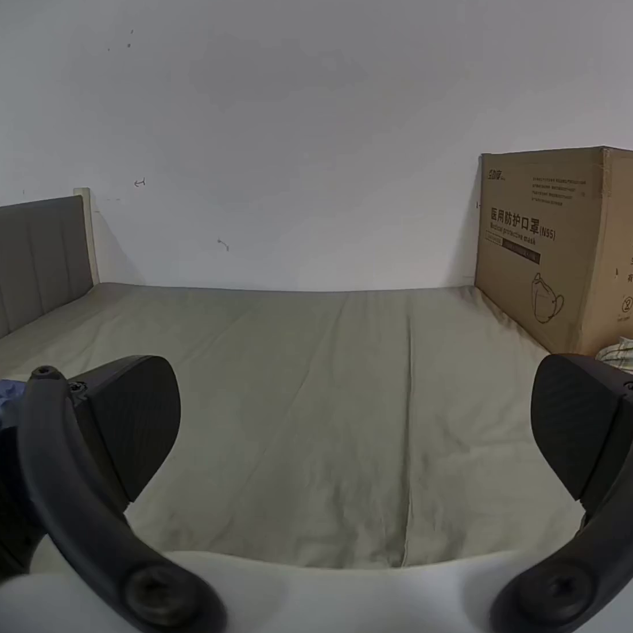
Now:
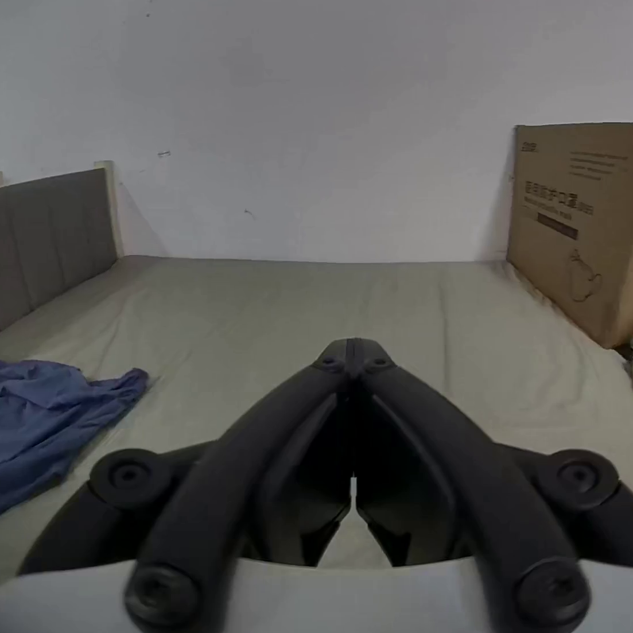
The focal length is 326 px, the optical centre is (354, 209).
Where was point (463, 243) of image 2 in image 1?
[431, 269]
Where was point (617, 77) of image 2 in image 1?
[583, 102]
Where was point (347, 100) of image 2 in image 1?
[316, 132]
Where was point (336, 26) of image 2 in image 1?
[305, 60]
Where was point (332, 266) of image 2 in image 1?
[302, 295]
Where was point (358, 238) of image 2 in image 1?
[327, 267]
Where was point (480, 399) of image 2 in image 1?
[441, 420]
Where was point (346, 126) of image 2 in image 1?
[314, 158]
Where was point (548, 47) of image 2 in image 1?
[513, 76]
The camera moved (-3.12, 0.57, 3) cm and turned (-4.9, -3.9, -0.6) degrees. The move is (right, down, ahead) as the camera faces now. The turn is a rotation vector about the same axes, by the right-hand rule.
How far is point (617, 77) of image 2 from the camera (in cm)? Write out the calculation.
In image 1: (583, 102)
Lens distortion: too large to triangulate
Estimated depth ≈ 99.4 cm
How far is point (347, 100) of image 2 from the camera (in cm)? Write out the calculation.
In image 1: (316, 132)
Lens distortion: small
Without the rotation = (316, 132) rotated by (4.9, 3.9, 0.6) degrees = (339, 102)
Parallax in x = 339 - 347 = -8 px, too small to triangulate
Estimated depth ≈ 102.4 cm
